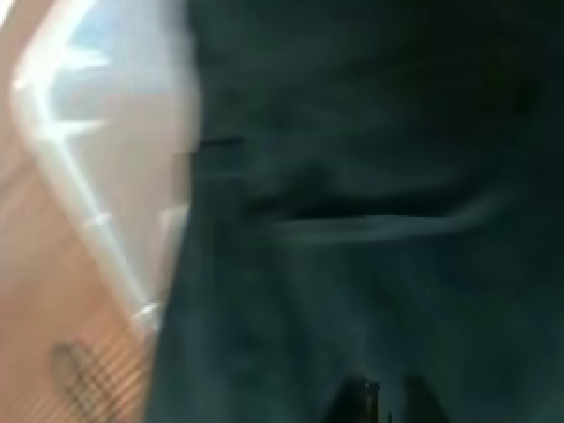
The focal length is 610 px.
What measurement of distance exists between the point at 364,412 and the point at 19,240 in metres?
0.54

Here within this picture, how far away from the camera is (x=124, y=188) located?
351 mm

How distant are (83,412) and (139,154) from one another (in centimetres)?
27.9

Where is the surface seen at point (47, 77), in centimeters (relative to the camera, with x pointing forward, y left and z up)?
(34.7, 12.5, 7.3)

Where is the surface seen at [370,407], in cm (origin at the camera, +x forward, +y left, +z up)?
(8.1, -1.2, -2.6)

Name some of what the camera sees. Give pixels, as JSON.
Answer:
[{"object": "dark cloth", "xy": [518, 135]}]

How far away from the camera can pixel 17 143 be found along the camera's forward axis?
553 mm

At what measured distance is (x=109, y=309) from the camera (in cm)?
50.8

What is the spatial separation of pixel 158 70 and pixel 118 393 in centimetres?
27.0

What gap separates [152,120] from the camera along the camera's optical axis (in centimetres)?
39.6

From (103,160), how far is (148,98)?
0.07 metres

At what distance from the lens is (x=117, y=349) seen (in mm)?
508

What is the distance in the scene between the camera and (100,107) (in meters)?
0.38

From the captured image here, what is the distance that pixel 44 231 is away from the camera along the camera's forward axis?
545mm

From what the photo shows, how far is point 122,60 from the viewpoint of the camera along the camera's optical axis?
0.37 metres
